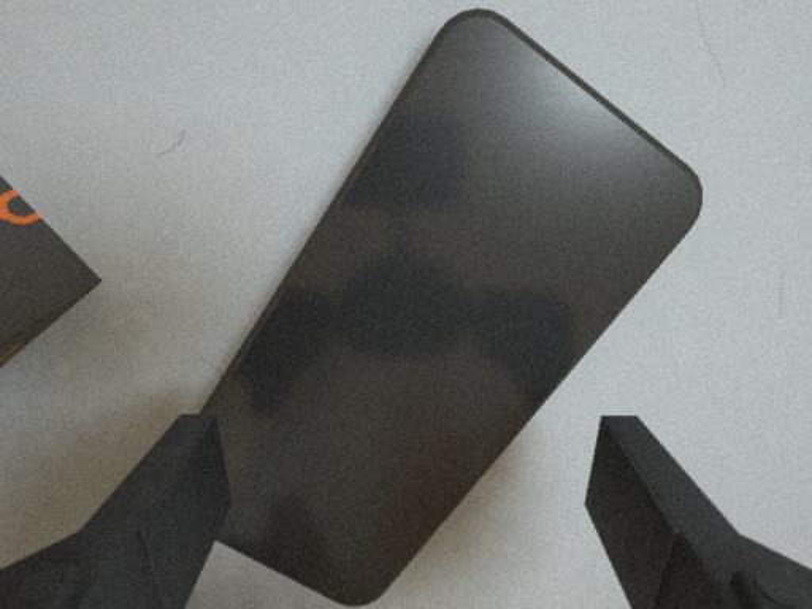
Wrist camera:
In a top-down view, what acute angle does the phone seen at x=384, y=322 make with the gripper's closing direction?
Around 56 deg
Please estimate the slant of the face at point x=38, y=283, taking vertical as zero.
Around 39 deg
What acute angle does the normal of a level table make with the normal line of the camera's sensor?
Around 16 deg
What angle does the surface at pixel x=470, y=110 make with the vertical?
Around 90 deg
